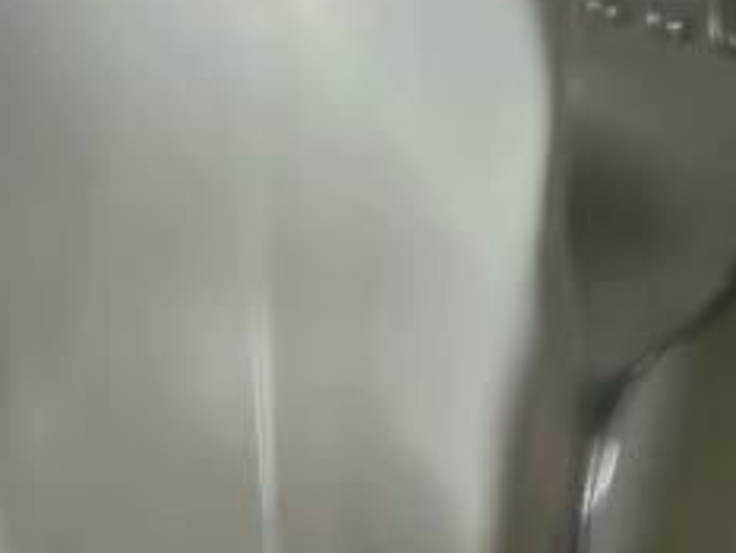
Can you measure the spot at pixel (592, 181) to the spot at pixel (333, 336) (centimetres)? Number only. 4.5
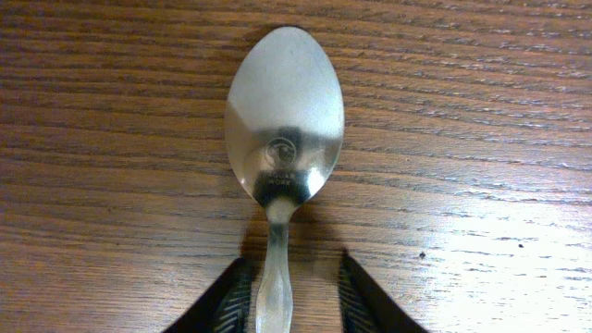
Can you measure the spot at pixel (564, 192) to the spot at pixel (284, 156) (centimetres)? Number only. 8.1
